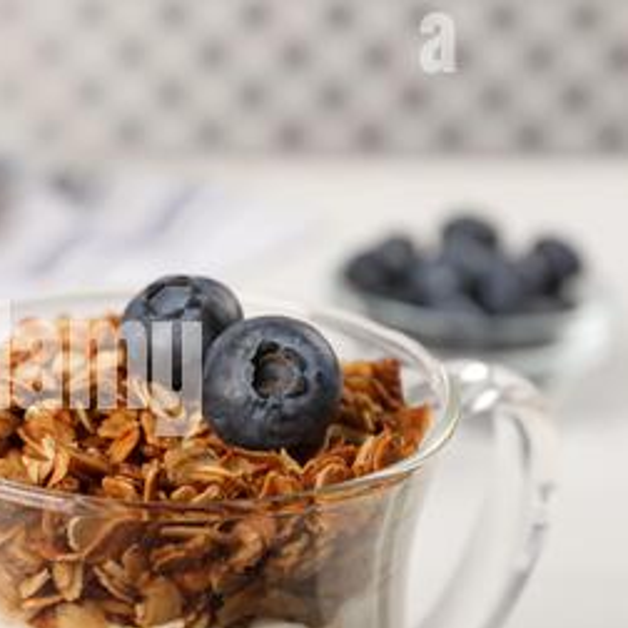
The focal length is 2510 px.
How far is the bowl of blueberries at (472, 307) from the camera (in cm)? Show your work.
Edges: (344, 260), (606, 342)
Actual size: about 5.9 cm
Size in the image = sqrt((606 - 344)^2 + (342 - 260)^2) = 275 px
Distance = focal length * actual size / size in the image = 2510 * 5.9 / 275 = 53.9 cm
